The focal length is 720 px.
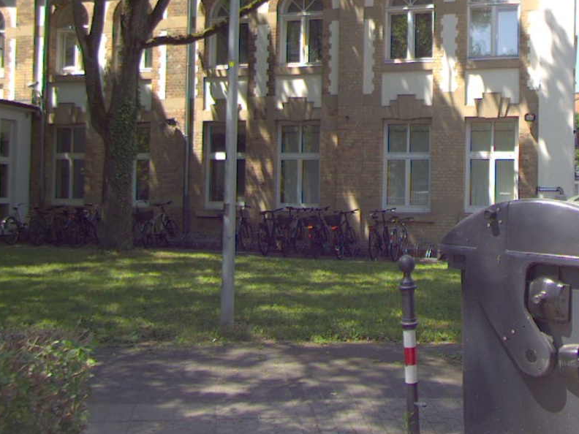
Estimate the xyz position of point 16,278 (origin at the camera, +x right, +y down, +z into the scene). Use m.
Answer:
(-3.58, 0.76, 9.98)

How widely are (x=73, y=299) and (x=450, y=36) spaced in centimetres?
1222

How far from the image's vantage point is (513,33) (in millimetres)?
16960

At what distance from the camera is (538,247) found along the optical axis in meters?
3.01

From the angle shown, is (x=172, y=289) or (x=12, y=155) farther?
(x=12, y=155)

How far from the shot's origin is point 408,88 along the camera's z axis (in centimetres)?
1766

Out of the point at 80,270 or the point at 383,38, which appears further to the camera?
the point at 383,38

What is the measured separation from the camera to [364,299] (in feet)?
27.6

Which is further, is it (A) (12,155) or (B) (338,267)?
(A) (12,155)

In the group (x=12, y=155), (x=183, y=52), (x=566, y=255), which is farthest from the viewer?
(x=12, y=155)

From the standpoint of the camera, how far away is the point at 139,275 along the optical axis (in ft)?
33.8

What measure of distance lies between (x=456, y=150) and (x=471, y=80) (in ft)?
5.49

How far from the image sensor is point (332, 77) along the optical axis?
18.4 meters

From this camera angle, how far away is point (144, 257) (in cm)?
1225

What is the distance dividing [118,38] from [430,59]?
762cm

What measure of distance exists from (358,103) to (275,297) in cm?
1052

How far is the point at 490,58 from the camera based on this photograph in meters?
16.9

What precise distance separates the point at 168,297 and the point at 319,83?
11.2 m

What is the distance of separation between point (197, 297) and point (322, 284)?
1800mm

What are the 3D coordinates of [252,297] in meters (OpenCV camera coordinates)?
(-0.40, 0.86, 8.24)

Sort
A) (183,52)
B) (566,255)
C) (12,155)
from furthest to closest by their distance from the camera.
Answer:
(12,155), (183,52), (566,255)

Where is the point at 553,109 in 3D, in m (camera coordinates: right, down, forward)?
(6.19, -2.40, 16.28)

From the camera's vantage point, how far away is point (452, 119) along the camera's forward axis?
17.3 m
